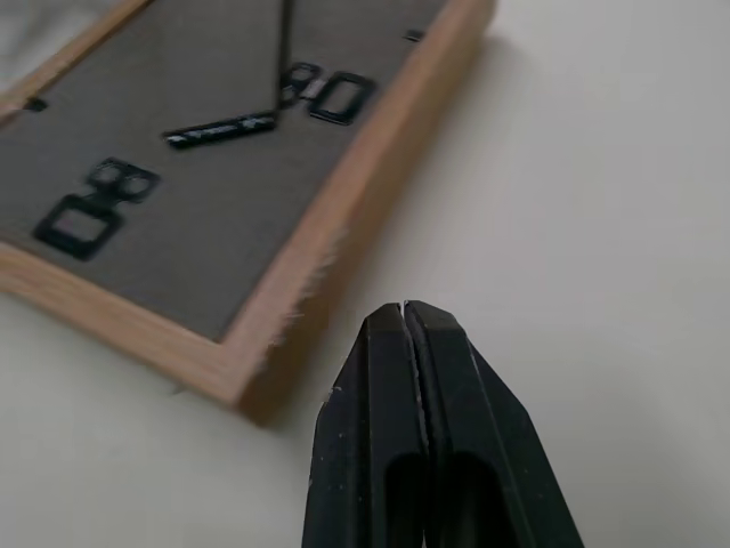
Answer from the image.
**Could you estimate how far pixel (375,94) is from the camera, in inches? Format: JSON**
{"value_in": 5.4}

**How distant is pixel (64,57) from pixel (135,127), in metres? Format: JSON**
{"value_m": 0.060}

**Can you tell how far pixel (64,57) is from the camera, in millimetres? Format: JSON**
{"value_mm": 157}

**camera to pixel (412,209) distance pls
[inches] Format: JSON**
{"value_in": 5.5}

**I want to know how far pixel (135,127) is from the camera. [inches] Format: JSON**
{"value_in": 5.1}

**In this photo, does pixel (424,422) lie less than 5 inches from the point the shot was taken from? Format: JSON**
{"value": true}

